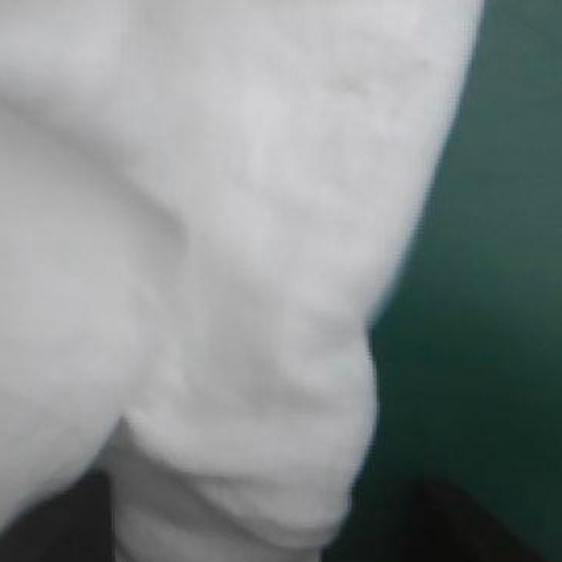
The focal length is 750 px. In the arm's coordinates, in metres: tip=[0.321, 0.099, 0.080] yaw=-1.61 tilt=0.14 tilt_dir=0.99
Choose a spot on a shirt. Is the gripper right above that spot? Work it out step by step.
Shirt: at (239, 457)
Where the gripper would land: (259, 526)
Offset right in the picture ≈ -0.003 m
Offset up in the picture ≈ 0.015 m
Picture right, in the arm's axes = (cos(yaw), sin(yaw)) = (cos(-1.61), sin(-1.61)) = (-0.039, -0.999)
Picture up, in the arm's axes = (-sin(yaw), cos(yaw)) = (0.999, -0.039)
Move = offset right × picture right + offset up × picture up = -0.003 × (-0.039, -0.999) + 0.015 × (0.999, -0.039) = (0.015, 0.002) m
New position = tip + move = (0.321, 0.099) + (0.015, 0.002) = (0.336, 0.101) m
Length of the move = √(0.015² + 0.002²) = 0.015 m
Lined up (within 0.02 m)? 0.015 < 0.02, so yes
